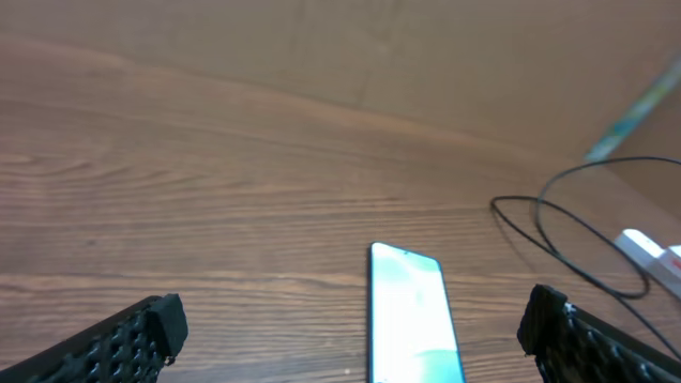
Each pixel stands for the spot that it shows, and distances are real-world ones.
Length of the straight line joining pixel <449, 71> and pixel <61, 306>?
The 3D distance between pixel <449, 71> and pixel <61, 306> comes to 64.0 cm.

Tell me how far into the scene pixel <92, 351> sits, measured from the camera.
The distance between the camera and pixel <92, 351> comes out to 6.6 cm.

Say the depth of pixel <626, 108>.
Pixel <626, 108> is at a depth of 83.9 cm.

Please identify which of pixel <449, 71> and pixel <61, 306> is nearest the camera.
Looking at pixel <449, 71> and pixel <61, 306>, what sits nearer the lens is pixel <61, 306>.

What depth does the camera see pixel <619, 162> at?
From the viewpoint of this photo, pixel <619, 162> is 91.1 cm away.

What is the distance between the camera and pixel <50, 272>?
Pixel <50, 272> is at a depth of 22.3 cm.

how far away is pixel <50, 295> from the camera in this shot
Pixel <50, 295> sits 21.2 cm from the camera.

